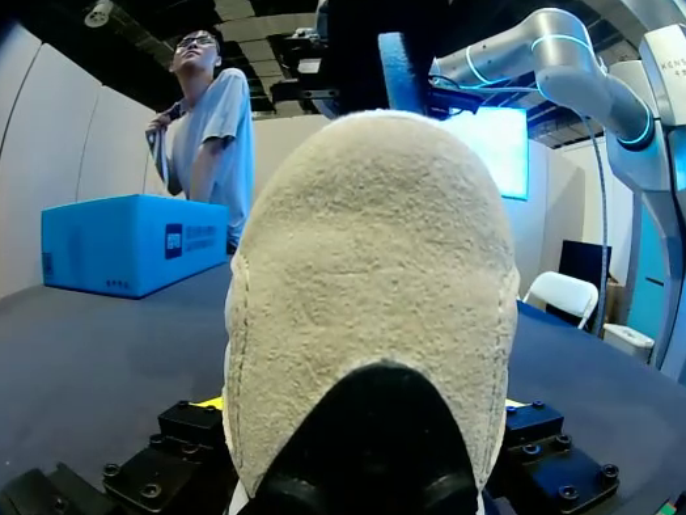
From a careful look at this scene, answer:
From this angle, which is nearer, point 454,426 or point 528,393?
point 454,426

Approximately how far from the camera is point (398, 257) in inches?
2.33

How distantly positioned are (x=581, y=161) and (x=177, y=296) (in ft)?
12.107

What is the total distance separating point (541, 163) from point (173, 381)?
2.823m

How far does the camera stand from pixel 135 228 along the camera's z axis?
29.1 cm

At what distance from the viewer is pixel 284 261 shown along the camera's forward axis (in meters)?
0.062

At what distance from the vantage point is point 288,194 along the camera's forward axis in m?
0.065

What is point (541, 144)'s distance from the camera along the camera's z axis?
1963mm

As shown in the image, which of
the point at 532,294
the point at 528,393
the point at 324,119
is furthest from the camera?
the point at 324,119

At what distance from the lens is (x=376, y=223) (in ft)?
0.200

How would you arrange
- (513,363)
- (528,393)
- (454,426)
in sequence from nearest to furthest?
1. (454,426)
2. (528,393)
3. (513,363)

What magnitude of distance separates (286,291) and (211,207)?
22.28 inches

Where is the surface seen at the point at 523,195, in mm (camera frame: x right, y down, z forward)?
(1110, -414, 1440)

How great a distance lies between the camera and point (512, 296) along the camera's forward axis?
0.061 m

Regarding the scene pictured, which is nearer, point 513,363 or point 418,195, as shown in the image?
point 418,195

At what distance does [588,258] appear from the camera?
1657 millimetres

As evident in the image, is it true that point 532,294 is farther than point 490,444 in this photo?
Yes

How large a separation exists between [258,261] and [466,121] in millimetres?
2024

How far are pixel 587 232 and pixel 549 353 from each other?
3022 millimetres

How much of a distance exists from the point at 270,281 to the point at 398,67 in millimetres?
147

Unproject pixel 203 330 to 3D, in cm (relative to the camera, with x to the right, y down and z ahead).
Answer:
(-13.8, 6.8, 24.0)

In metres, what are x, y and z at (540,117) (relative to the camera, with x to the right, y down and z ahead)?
(2.663, -2.056, 2.769)

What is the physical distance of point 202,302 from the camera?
32.9 centimetres
